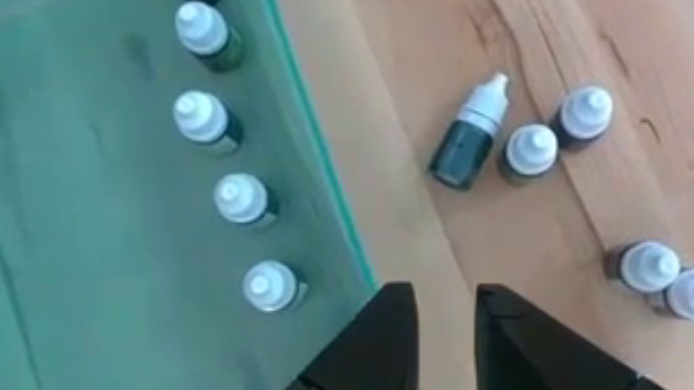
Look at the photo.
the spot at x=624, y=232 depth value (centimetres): 29
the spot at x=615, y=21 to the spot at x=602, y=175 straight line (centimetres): 7
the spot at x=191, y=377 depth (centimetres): 30
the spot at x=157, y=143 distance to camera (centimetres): 31
